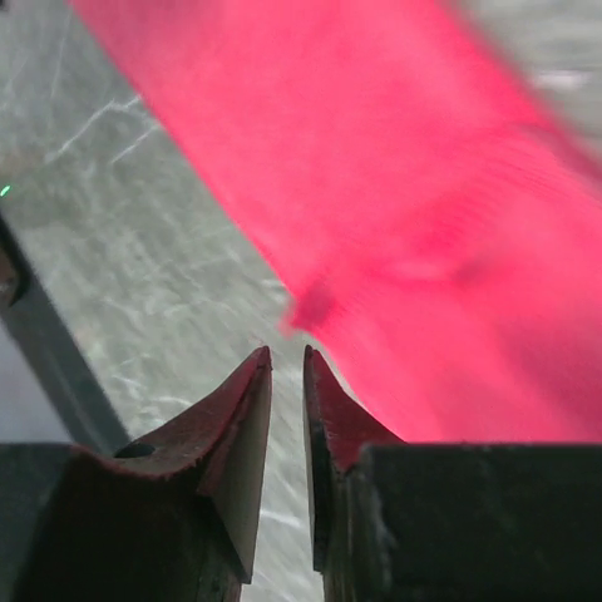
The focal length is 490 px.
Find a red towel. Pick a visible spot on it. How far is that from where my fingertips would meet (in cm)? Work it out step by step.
Where the fingertips would meet: at (285, 359), depth: about 14.9 cm
Red towel: at (489, 291), depth: about 18.4 cm
Forward = object depth - fingertip depth = 18.4 - 14.9 = 3.5 cm
Right of the fingertips: about 7.5 cm
Down from the fingertips: about -2.1 cm
Total distance = sqrt(forward^2 + right^2 + down^2) = sqrt(3.5^2 + 7.5^2 + (-2.1)^2) = 8.5 cm
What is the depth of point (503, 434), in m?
0.20
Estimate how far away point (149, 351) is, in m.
0.37
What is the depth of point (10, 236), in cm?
46.1
